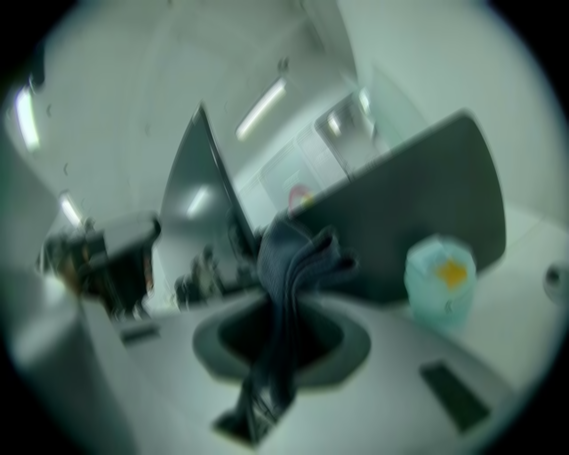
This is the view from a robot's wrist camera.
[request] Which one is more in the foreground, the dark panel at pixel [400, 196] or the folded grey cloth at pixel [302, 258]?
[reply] The folded grey cloth
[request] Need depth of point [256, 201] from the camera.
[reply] Around 342.3 cm
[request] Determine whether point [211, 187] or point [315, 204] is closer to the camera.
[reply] Point [211, 187]
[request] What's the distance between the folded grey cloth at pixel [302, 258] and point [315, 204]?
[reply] Around 12.9 cm
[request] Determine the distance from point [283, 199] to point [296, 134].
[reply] Around 140.4 cm
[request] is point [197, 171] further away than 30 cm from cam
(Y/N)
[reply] N
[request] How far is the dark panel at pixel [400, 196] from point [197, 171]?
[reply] Around 27.9 cm
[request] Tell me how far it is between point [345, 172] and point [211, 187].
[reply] Around 249.9 cm
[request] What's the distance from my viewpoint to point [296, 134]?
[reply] Around 238.2 cm
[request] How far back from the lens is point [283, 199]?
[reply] Around 299.6 cm
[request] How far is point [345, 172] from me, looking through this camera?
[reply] Around 216.6 cm
